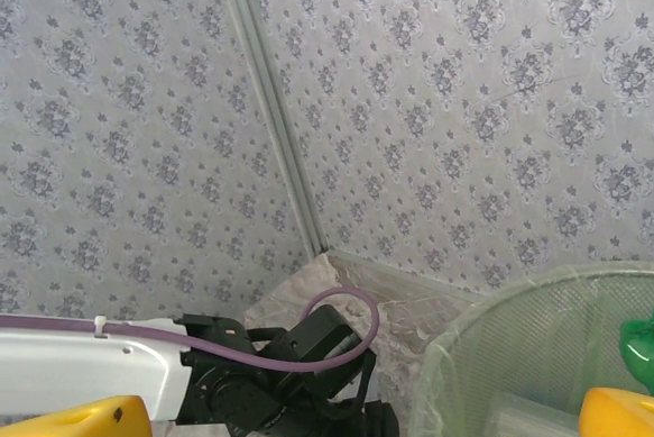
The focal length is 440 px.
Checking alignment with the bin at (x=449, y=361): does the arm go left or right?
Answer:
right
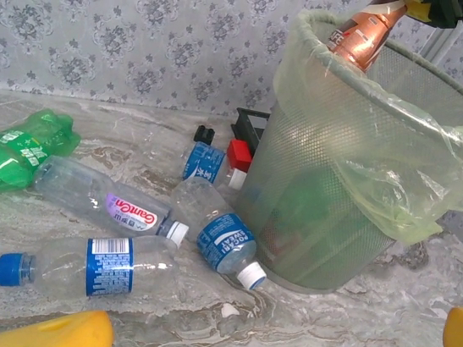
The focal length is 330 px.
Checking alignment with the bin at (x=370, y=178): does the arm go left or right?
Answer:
right
